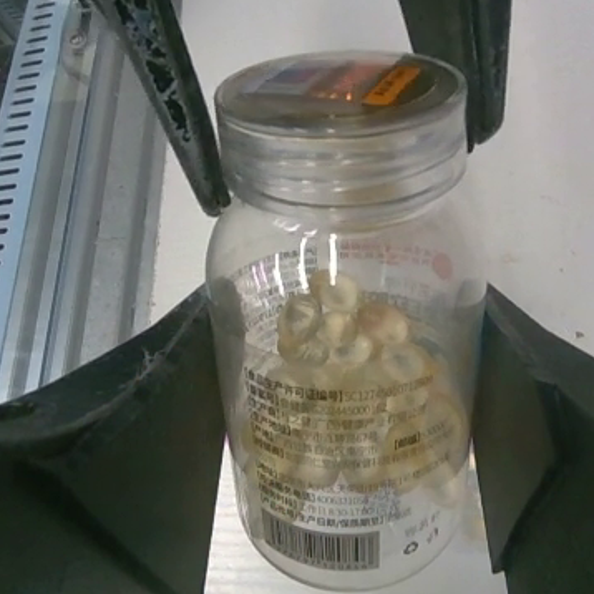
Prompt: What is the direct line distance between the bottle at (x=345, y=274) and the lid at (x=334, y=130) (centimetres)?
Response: 2.2

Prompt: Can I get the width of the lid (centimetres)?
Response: 3.7

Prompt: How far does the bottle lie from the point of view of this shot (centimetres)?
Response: 9.8

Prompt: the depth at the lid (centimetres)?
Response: 8.9

